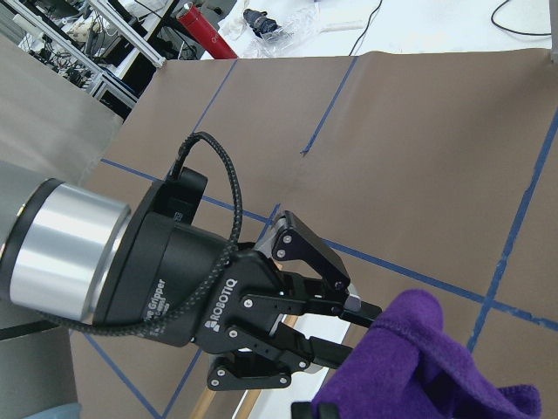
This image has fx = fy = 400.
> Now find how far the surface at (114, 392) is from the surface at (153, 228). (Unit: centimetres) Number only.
71.7
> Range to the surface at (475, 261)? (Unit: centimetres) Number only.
53.7
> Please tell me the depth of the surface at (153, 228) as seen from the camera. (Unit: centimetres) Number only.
23.5
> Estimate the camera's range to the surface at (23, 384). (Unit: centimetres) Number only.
24.9
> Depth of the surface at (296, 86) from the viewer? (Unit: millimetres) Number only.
923
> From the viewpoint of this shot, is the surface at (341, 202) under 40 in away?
Yes.
